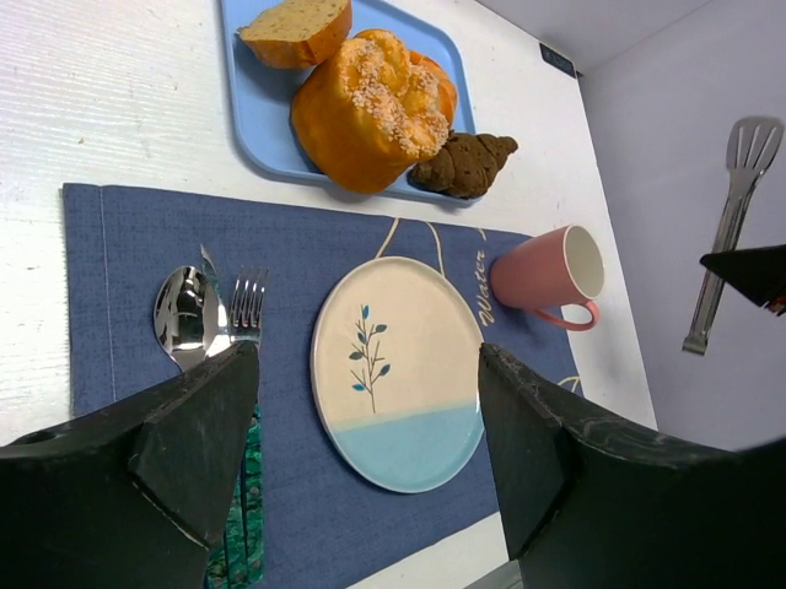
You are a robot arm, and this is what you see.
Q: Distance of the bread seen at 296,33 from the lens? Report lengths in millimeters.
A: Roughly 369 mm.
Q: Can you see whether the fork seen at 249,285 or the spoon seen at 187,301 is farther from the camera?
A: The fork sits farther back.
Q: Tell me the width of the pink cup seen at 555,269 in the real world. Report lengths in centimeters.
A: I'd say 11.3 cm.
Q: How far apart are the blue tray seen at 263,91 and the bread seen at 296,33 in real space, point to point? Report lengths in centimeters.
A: Approximately 5.8 cm.
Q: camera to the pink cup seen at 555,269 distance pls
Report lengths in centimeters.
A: Looks like 47.9 cm.
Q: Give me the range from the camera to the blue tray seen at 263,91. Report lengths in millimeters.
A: Depth: 405 mm.
